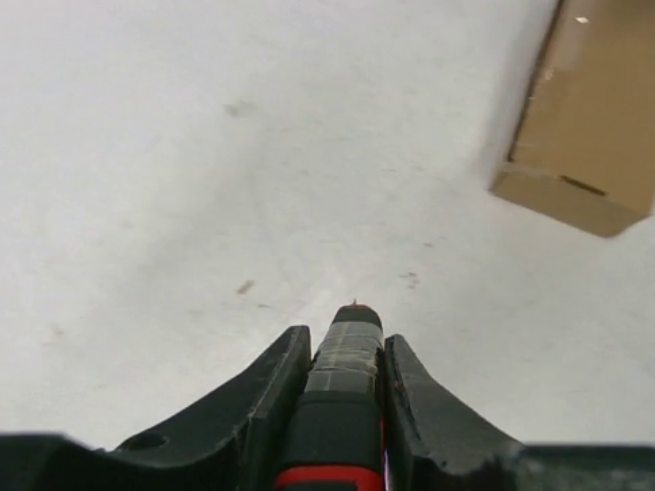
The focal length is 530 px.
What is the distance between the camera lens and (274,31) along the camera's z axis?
40.6 cm

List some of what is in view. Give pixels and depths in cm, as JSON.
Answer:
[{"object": "red-and-black utility knife", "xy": [337, 426], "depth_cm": 9.2}]

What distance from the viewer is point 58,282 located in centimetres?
36.2

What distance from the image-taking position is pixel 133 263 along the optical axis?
0.36 meters

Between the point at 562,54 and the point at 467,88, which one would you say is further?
the point at 467,88

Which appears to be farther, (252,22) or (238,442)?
(252,22)

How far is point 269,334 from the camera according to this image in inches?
13.77

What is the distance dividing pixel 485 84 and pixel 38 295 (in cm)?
34.3

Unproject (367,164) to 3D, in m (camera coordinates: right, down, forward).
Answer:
(0.029, -0.057, 0.378)

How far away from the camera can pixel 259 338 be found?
0.35 metres

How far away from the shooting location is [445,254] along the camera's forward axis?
36.1 cm

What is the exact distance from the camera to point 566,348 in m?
0.34

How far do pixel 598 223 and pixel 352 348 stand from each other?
283mm

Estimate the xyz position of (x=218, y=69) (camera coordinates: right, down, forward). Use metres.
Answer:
(-0.078, -0.126, 0.399)

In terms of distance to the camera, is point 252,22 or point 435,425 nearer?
point 435,425

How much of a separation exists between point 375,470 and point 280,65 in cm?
35.8

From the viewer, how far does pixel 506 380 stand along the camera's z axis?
338 mm

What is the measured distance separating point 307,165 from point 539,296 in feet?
0.60
